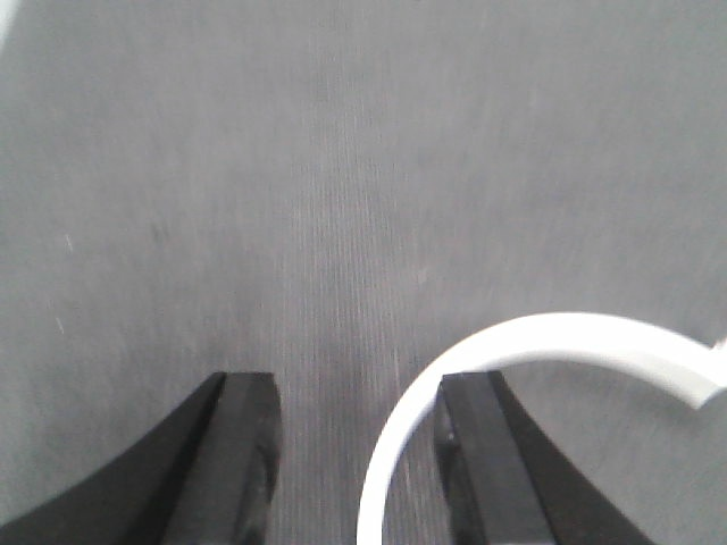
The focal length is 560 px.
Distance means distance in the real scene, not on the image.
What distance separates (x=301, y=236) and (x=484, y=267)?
8.6 centimetres

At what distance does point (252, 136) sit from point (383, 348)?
13.4cm

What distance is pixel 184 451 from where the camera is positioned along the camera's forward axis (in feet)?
0.269

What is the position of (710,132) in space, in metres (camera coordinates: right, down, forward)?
(0.182, -0.061, 0.283)

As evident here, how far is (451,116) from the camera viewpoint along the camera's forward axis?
0.966 ft

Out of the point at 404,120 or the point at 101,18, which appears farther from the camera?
the point at 101,18

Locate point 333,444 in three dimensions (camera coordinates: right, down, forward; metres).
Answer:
(-0.007, 0.076, 0.218)

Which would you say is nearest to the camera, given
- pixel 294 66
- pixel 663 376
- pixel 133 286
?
pixel 663 376

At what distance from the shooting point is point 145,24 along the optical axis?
342mm

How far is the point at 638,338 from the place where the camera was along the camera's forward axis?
0.214m

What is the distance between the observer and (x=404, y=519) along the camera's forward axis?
0.669 ft

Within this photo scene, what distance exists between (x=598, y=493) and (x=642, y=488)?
157 mm

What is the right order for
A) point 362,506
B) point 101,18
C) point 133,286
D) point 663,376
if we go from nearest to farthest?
1. point 362,506
2. point 663,376
3. point 133,286
4. point 101,18

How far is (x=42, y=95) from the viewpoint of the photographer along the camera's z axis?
31.9 centimetres

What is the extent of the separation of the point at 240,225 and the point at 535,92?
0.172 m

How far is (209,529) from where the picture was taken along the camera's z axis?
7.0 centimetres

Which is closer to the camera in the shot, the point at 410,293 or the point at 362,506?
the point at 362,506

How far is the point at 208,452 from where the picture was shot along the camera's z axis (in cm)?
8.4

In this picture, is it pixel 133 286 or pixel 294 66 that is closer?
pixel 133 286

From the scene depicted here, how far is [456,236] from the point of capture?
0.852 ft

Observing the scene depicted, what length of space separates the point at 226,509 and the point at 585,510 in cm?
4.5

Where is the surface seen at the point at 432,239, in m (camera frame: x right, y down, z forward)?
(0.038, -0.006, 0.260)

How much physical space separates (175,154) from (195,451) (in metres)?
0.232
